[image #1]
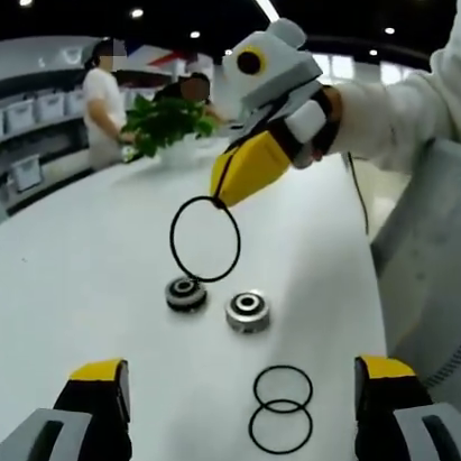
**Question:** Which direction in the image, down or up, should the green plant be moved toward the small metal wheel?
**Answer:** down

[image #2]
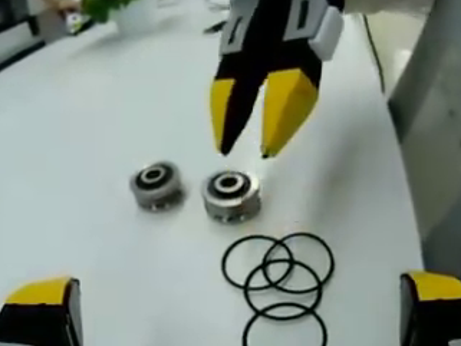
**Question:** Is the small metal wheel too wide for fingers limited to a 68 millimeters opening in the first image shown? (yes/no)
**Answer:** no

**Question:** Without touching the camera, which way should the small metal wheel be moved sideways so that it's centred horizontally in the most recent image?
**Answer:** right

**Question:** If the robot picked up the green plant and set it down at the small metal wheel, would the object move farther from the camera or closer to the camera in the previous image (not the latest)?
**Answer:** closer

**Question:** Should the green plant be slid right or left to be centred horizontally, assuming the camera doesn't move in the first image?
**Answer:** right

